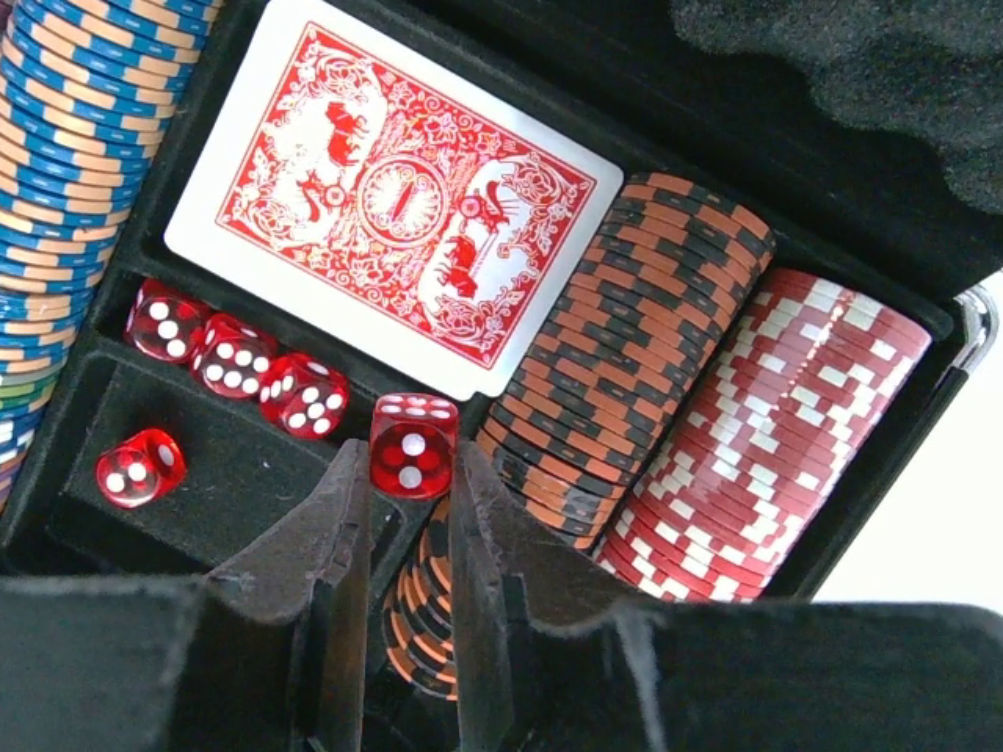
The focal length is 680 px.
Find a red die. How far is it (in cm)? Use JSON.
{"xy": [412, 434], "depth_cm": 13.6}
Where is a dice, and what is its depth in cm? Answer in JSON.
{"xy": [140, 469], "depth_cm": 18.4}
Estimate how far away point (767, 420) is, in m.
0.16
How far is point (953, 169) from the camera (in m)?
0.14
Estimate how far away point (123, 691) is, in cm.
3.0
